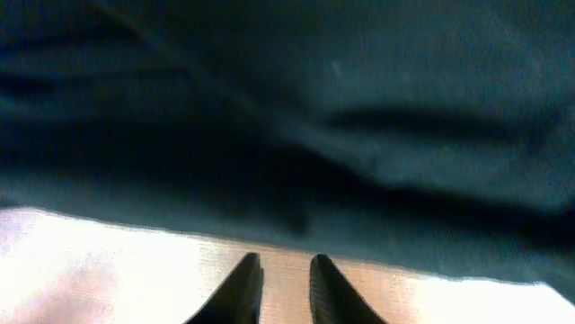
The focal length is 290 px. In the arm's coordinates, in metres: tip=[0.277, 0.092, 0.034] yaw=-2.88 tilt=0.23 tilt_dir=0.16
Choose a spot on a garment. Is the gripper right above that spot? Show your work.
Garment: at (310, 112)
Spot straight below the gripper: (306, 199)
Error right in the image ~ -0.001 m
Error up in the image ~ 0.041 m
Image right, in the arm's axes = (cos(yaw), sin(yaw)) = (cos(-2.88), sin(-2.88)) = (-0.966, -0.259)
Image up, in the arm's axes = (-sin(yaw), cos(yaw)) = (0.259, -0.966)
Move = error right * image right + error up * image up = -0.001 * (-0.966, -0.259) + 0.041 * (0.259, -0.966) = (0.012, -0.039) m
Target = tip + move = (0.277, 0.092) + (0.012, -0.039) = (0.289, 0.053) m
Distance to move = sqrt(0.012**2 + (-0.039)**2) = 0.041 m
Lined up (within 0.02 m)? 0.041 >= 0.02, so no
